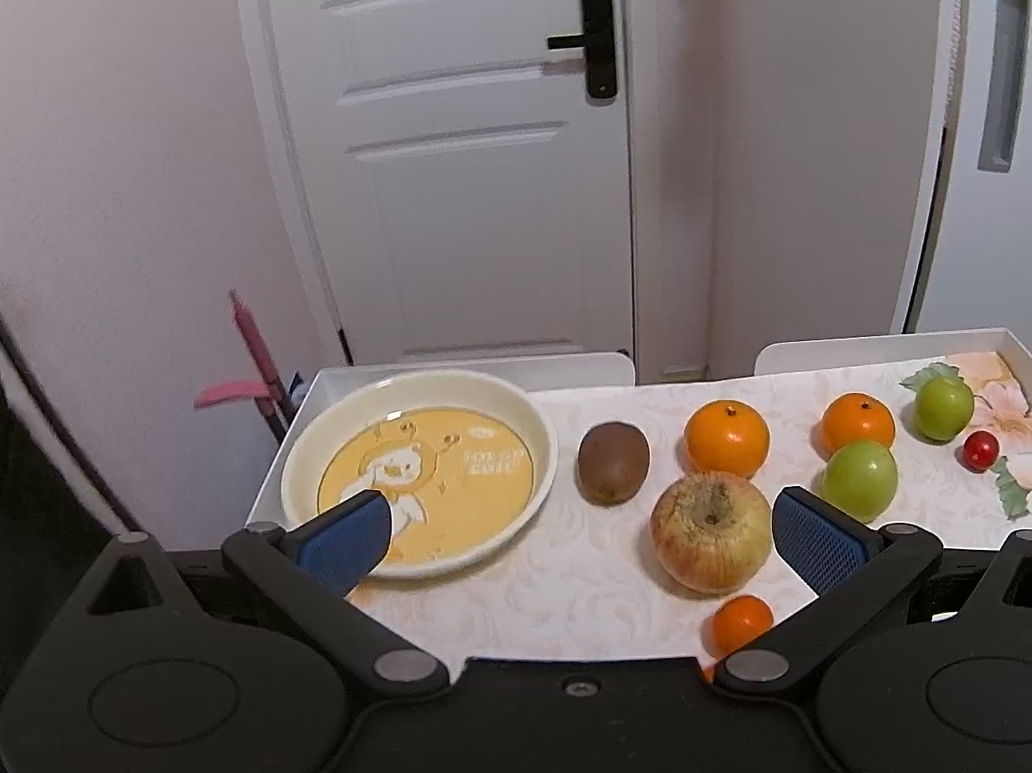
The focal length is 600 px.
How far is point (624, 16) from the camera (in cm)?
107.7
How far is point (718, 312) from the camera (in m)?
1.417
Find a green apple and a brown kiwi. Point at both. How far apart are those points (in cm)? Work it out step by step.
Green apple: at (862, 474), depth ~ 35.9 cm
Brown kiwi: at (614, 456), depth ~ 40.6 cm
Gap in the image plane ~ 16.3 cm
Depth gap = 40.6 - 35.9 = 4.7 cm
Straight-line distance = sqrt(gap in the image plane**2 + depth gap**2) = sqrt(16.3**2 + 4.7**2) = 17.0 cm
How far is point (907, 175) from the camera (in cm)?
50.6
